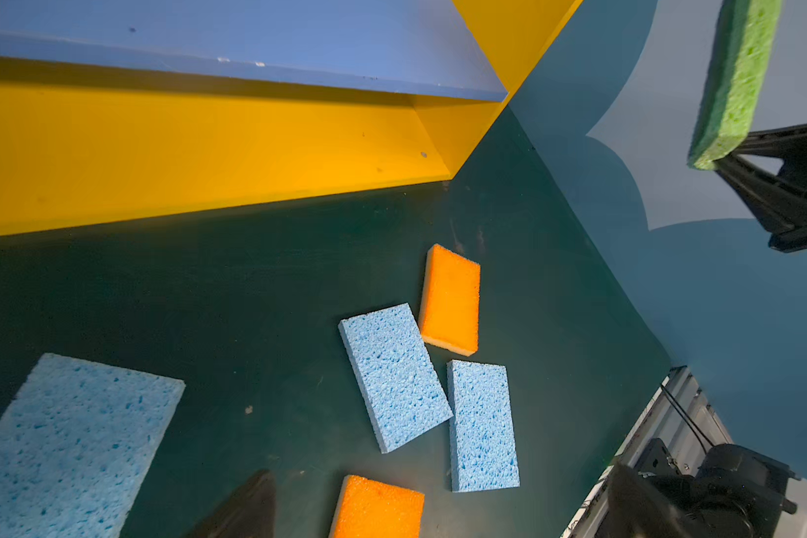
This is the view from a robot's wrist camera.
If this photo were mirrored left-to-right, would the orange sponge near (450, 286) appear on the right or left of the green sponge near (749, 15)? -> right
Listing them left to right as the camera sees them, which should I name first, the green sponge near (749, 15) or the light blue sponge near (483, 458)? -> the light blue sponge
Would an arrow drawn from the gripper pointing toward the light blue sponge near (483, 458) aim to the left or right? -> right
Would a camera move just long enough to touch the green sponge near (749, 15) be too short to touch the orange sponge near (450, 286)? -> yes
Moving the orange sponge near (450, 286) and the green sponge near (749, 15) only sideways so that one eclipses the other as seen from the camera, which gets eclipsed, the green sponge near (749, 15) or the orange sponge near (450, 286)? -> the orange sponge
If the photo were flipped upside down, which of the green sponge near (749, 15) or the light blue sponge near (483, 458) would end up nearer the bottom edge? -> the green sponge
